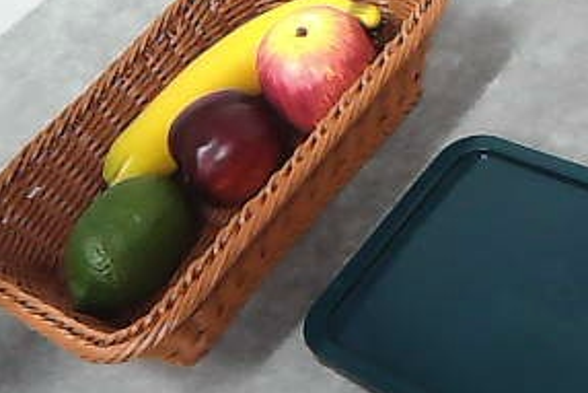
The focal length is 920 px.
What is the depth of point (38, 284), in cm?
54.7
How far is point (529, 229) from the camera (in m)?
0.485
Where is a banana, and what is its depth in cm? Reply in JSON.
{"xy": [198, 91], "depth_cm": 56.2}
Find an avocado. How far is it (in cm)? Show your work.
Position in the image: (128, 243)
Endpoints: (73, 298), (182, 188)
Size in the image = √((182 − 73)² + (298 − 188)²) = 155 px
True size ≈ 8.4 cm
Distance from the camera = focal length × true size / size in the image = 920 × 8.4 / 155 = 49.9 cm
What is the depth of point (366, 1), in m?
0.575
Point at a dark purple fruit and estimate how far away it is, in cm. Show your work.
Position in the image: (223, 143)
Endpoints: (189, 182), (268, 103)
Size in the image = √((268 − 189)² + (182 − 103)²) = 112 px
True size ≈ 6.3 cm
Distance from the camera = focal length × true size / size in the image = 920 × 6.3 / 112 = 51.8 cm
